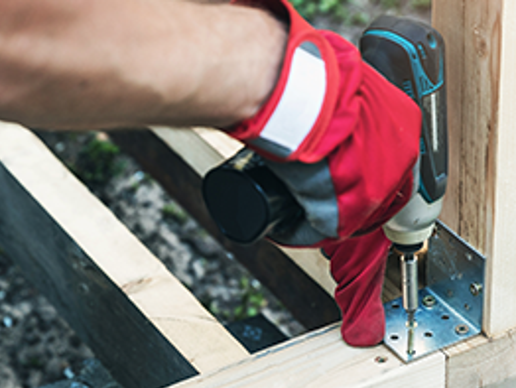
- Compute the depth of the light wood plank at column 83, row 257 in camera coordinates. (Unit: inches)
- Roughly 47 in.
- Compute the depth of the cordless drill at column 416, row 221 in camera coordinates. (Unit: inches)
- Roughly 34 in.
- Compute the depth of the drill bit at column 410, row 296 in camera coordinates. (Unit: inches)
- Roughly 36 in.
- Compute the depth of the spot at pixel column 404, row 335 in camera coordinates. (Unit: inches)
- Roughly 37 in.
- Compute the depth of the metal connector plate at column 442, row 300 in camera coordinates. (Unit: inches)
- Roughly 38 in.
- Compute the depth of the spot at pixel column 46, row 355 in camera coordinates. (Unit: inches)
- Roughly 56 in.
